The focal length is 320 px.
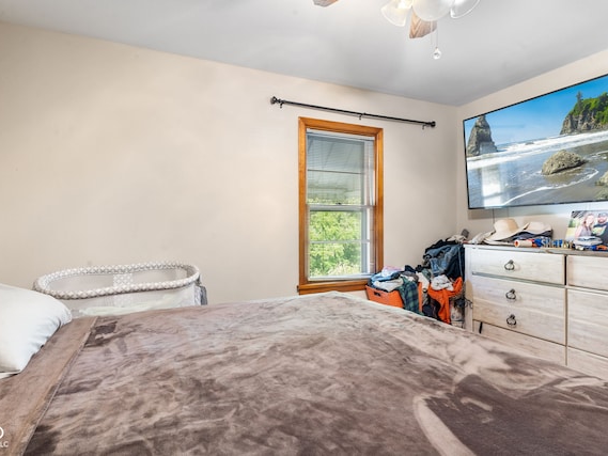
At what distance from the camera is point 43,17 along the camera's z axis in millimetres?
2081

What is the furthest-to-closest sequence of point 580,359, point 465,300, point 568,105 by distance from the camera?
point 465,300, point 568,105, point 580,359

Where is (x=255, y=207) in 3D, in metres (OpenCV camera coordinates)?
(-0.42, -0.18, 2.81)

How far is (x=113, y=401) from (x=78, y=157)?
2189mm

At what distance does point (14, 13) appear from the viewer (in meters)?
2.04

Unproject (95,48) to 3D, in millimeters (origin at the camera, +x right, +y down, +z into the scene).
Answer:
(-1530, -1318, 2337)

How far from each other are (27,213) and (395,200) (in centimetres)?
316

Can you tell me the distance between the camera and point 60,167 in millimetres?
2259

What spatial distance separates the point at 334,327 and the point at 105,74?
2.47 m

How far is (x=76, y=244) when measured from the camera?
2.29m

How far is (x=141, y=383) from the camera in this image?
787 mm

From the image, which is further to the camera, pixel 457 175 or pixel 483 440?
pixel 457 175

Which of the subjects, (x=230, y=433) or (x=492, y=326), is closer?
(x=230, y=433)

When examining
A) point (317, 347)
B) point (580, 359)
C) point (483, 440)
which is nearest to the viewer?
point (483, 440)

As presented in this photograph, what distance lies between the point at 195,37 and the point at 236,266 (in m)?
1.78

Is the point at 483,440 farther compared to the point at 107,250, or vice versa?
the point at 107,250

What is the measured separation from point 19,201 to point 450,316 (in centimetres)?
359

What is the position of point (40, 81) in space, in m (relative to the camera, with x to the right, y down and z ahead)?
(-1.83, -1.02, 2.21)

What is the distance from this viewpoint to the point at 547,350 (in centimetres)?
234

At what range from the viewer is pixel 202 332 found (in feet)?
3.92

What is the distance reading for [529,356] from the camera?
93 centimetres

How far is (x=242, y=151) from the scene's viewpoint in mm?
2763

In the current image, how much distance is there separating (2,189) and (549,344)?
3.96 m
